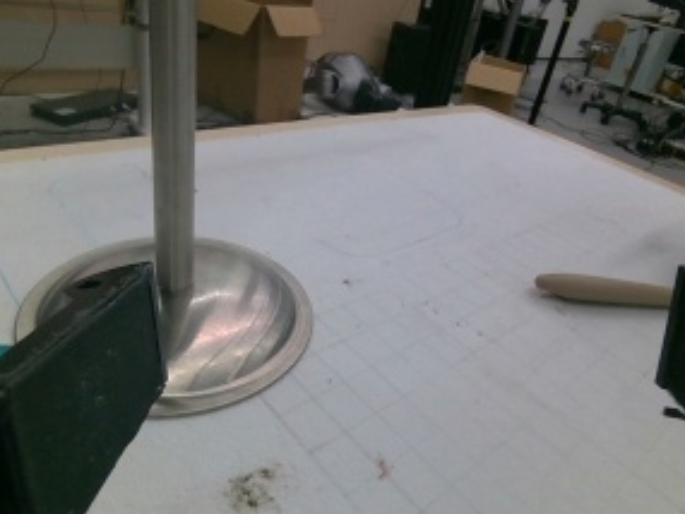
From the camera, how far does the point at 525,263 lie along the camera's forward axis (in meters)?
0.403

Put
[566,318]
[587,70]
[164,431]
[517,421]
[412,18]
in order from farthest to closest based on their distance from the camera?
[587,70], [412,18], [566,318], [517,421], [164,431]

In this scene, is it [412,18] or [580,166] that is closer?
[580,166]

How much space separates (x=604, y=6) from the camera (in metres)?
3.483

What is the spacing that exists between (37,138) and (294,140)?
1.733 metres

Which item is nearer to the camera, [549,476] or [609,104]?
[549,476]

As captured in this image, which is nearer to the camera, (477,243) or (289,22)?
(477,243)

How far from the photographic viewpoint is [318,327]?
0.975 feet

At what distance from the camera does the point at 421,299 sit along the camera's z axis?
0.339m

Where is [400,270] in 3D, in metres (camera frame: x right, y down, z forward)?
(0.041, 0.009, 0.363)

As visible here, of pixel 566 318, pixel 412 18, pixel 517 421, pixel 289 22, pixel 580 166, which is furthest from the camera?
pixel 412 18

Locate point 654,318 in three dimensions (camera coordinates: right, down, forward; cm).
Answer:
(22.5, 4.4, 36.6)

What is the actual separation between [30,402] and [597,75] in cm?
421.9

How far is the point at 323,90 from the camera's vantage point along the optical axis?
2577mm

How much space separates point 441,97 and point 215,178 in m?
1.928

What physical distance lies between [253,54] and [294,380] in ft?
6.876

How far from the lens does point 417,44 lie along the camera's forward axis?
9.589 feet

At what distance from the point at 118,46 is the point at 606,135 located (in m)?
2.861

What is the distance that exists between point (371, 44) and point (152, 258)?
3186 mm

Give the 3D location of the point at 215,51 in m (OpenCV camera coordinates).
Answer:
(-0.547, -0.889, 2.267)

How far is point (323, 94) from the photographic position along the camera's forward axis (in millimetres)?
2585

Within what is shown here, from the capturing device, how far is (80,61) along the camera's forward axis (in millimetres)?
1761

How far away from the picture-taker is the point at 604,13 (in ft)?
11.472
